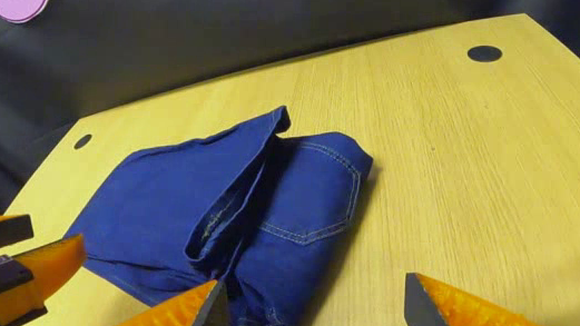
From the lens, the table at (x=544, y=194) is about 27.0 centimeters away.
From the lens, the jeans at (x=227, y=216) is about 31.1 centimeters away.
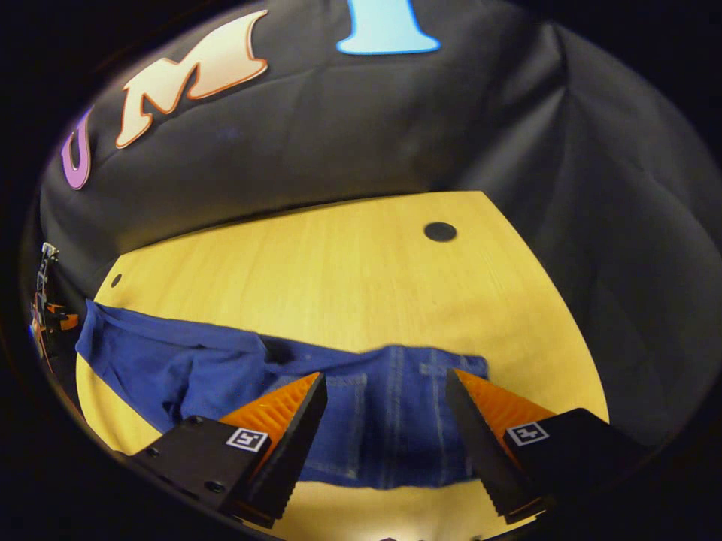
From the lens, the small dark round cap at (x=439, y=231) is about 37.5 centimeters away.
From the lens, the surface at (x=521, y=382) is about 18.6 centimeters away.
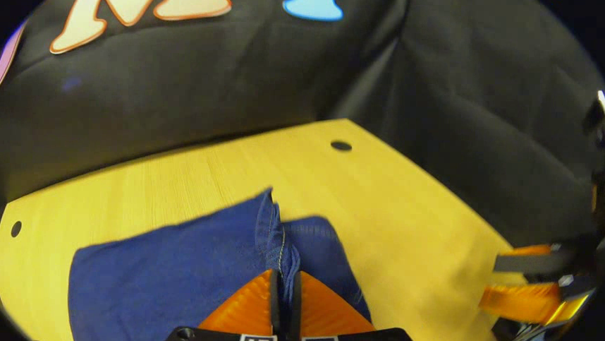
From the lens, the surface at (x=151, y=109) is about 35.4 centimeters away.
From the lens, the surface at (x=306, y=67) is about 49.0 centimeters away.
